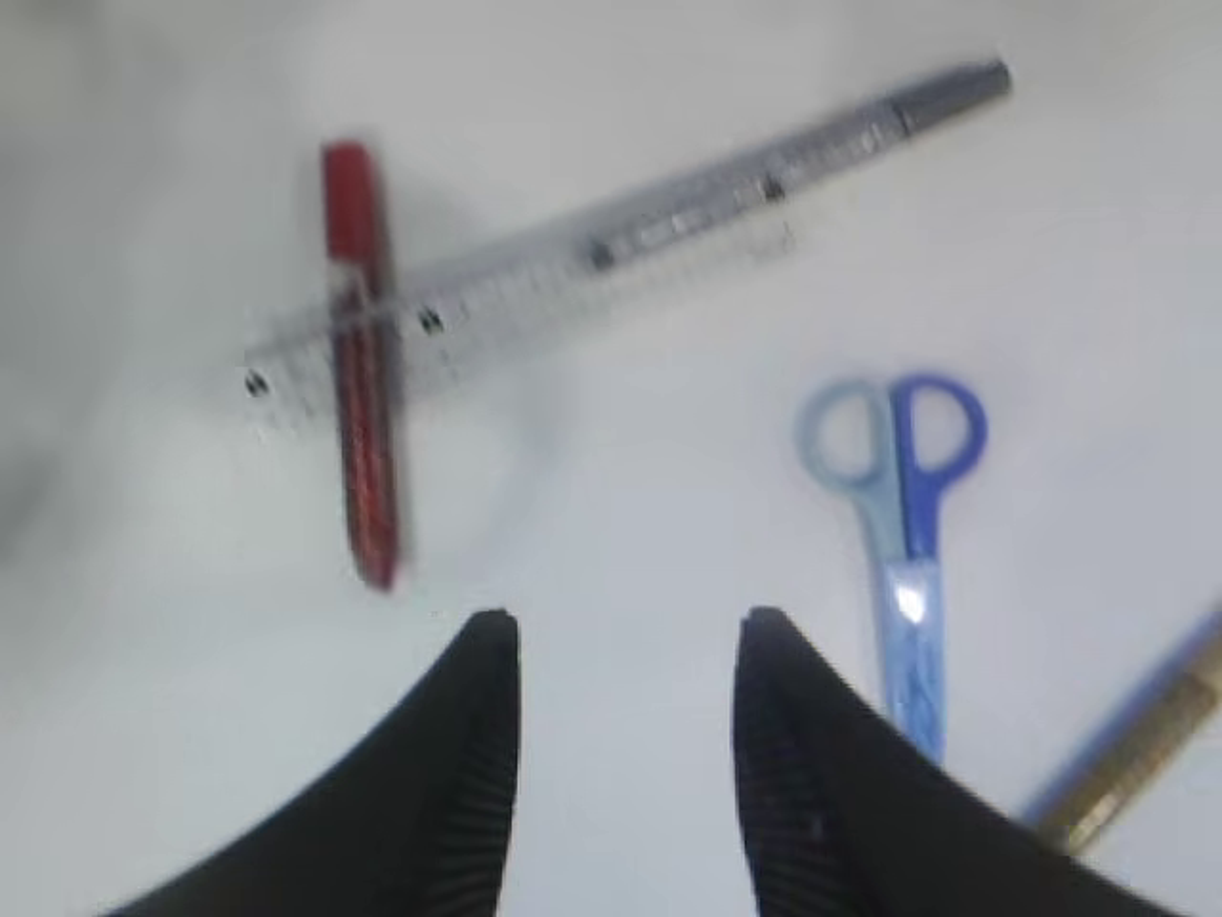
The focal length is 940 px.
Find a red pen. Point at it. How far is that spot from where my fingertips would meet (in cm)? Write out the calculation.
Where the fingertips would meet: pixel (629, 675), depth ≈ 12.0 cm
Red pen: pixel (363, 344), depth ≈ 26.3 cm
Ahead = object depth - fingertip depth = 26.3 - 12.0 = 14.3 cm
Right of the fingertips ≈ -7.2 cm
Down from the fingertips ≈ -5.5 cm
Total distance = √(ahead² + right² + down²) = √(14.3² + (-7.2)² + (-5.5)²) = 16.9 cm
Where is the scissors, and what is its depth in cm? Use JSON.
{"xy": [898, 495], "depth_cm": 27.2}
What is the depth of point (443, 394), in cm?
27.2
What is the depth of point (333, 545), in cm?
27.4
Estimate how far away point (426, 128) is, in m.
0.269
